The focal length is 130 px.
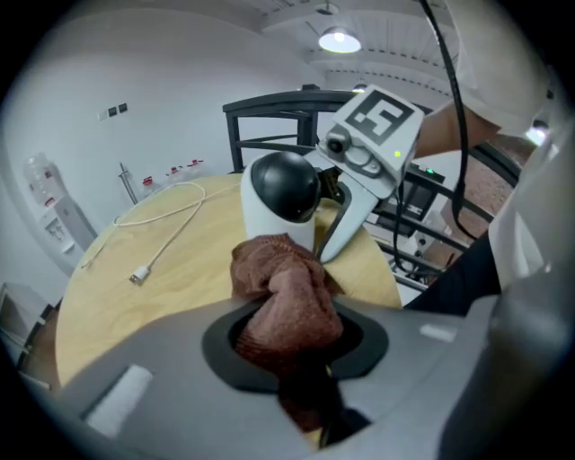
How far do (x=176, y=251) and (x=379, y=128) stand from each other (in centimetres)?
27.2

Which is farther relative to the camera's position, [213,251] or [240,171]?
[240,171]

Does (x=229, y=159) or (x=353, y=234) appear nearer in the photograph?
(x=353, y=234)

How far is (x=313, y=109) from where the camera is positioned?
388mm

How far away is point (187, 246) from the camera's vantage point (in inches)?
6.40

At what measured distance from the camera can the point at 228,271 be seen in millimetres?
139

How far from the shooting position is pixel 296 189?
0.297 ft

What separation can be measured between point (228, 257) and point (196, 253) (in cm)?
4.7

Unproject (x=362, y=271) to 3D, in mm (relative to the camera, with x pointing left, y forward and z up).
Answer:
(-83, 137, -52)

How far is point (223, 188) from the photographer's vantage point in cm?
30.2

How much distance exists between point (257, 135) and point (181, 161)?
128.1cm

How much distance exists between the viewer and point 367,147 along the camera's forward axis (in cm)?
10.6

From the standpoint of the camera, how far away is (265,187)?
3.56 inches

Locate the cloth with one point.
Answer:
(283, 288)

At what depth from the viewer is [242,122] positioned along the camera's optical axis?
1703 millimetres

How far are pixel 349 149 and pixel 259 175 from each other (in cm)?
10.1

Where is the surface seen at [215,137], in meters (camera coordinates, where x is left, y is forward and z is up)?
(1.007, 1.534, 1.221)

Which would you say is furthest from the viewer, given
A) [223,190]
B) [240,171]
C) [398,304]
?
[240,171]
